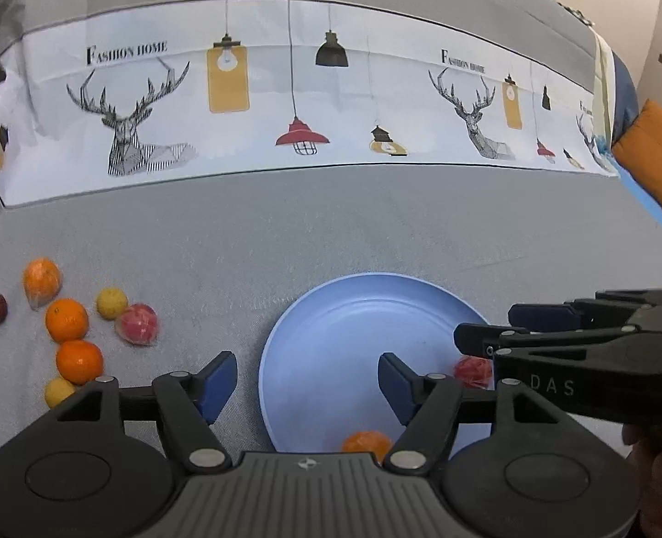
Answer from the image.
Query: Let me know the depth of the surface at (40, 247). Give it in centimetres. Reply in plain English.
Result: It's roughly 26.1 cm from the lens.
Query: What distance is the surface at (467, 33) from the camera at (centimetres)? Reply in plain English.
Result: Estimated at 53.5 cm.
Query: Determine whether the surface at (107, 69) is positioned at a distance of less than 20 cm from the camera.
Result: No.
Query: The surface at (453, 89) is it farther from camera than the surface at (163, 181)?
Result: Yes.
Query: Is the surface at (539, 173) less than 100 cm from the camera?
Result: Yes.
